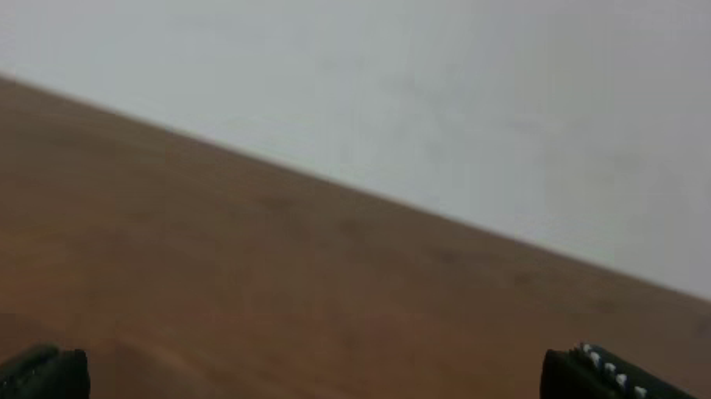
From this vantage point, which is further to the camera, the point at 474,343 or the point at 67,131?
the point at 67,131

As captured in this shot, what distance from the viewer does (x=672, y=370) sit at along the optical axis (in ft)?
1.757

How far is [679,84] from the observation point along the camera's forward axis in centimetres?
59.6

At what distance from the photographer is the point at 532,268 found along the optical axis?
2.056ft

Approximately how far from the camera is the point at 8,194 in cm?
40.1

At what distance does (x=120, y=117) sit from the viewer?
59.5 centimetres

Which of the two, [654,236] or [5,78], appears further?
[654,236]

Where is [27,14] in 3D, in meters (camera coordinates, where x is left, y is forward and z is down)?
(0.379, 0.552, -0.213)

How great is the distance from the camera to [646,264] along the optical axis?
70.0 centimetres

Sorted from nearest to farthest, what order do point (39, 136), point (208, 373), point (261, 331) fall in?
point (208, 373), point (261, 331), point (39, 136)

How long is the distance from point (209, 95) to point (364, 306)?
0.321 meters

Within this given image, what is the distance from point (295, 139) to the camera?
2.034ft

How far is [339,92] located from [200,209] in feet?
0.716

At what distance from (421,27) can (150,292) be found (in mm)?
396

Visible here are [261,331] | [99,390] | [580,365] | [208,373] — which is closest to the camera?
[580,365]

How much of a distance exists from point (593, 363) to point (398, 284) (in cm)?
40.8

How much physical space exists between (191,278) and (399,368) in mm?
178

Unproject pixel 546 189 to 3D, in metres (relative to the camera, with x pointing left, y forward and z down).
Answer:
(-0.237, 0.650, -0.013)

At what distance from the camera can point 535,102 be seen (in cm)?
60.2

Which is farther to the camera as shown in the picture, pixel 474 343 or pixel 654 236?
pixel 654 236

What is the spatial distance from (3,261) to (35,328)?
0.071m

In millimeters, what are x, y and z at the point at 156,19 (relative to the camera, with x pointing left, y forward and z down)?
(226, 556, -205)

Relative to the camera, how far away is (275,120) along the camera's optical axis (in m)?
0.609
